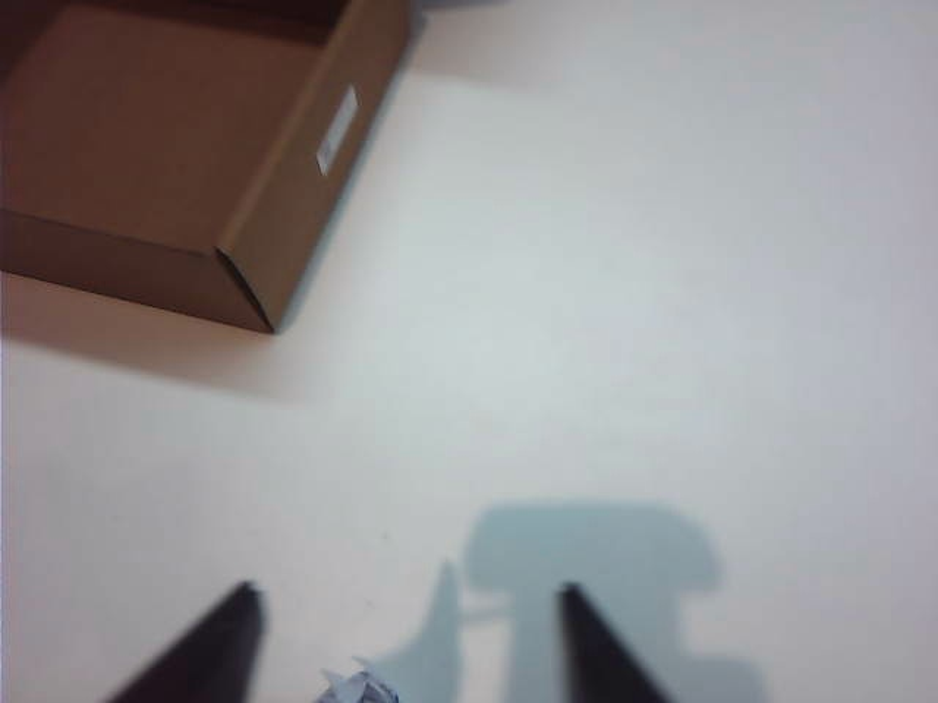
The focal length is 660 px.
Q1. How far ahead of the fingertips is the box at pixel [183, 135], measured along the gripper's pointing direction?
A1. About 27.5 cm.

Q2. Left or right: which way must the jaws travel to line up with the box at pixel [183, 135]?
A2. Left.

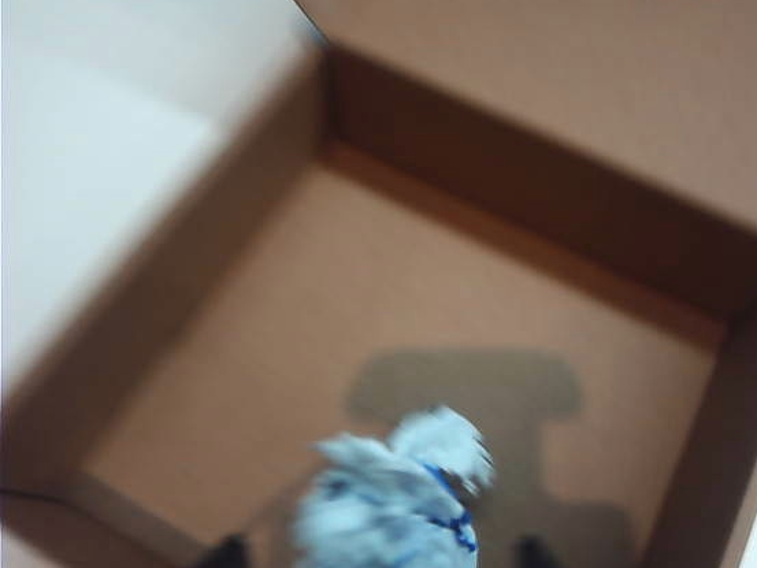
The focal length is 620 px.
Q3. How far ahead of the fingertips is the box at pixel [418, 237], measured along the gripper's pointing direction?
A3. About 18.5 cm.

